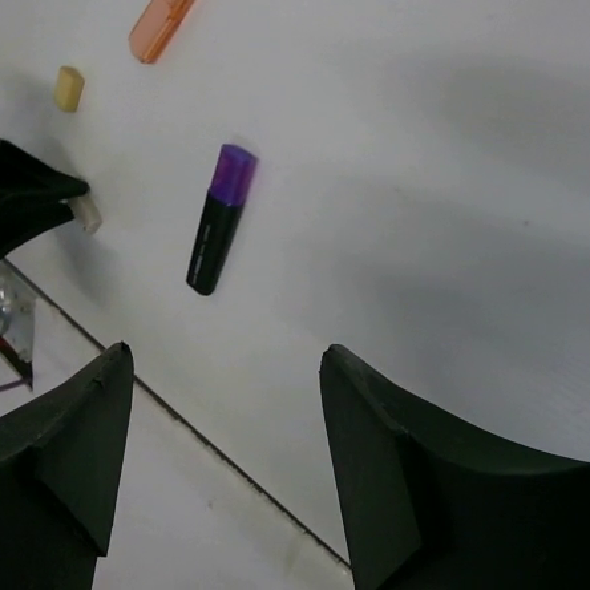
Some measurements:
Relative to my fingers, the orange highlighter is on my left.
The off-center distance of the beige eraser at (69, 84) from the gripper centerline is one hundred thirty-five millimetres to the left.
